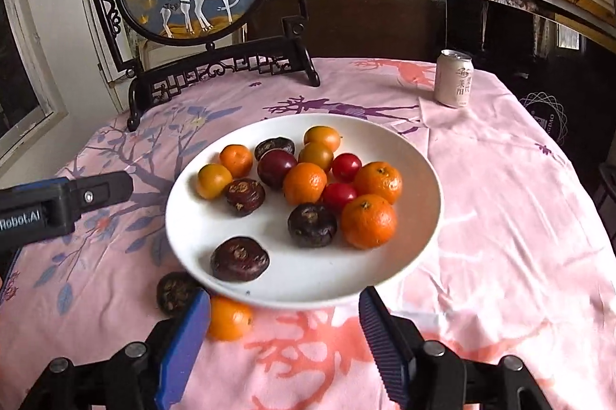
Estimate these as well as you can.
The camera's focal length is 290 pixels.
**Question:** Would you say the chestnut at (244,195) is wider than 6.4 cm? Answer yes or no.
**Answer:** No

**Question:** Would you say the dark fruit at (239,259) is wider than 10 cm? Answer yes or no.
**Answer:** No

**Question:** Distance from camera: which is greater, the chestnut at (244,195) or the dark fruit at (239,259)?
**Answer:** The chestnut

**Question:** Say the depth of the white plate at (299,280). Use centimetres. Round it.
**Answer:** About 22 cm

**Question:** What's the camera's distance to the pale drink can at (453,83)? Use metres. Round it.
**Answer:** About 0.37 m

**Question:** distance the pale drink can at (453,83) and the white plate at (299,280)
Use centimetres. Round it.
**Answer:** About 40 cm

